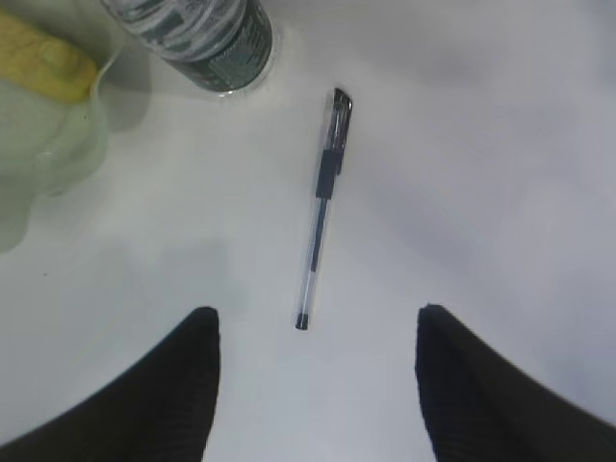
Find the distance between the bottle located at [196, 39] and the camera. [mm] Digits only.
213
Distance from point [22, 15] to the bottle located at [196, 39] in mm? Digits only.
168
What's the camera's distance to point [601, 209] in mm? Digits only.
280
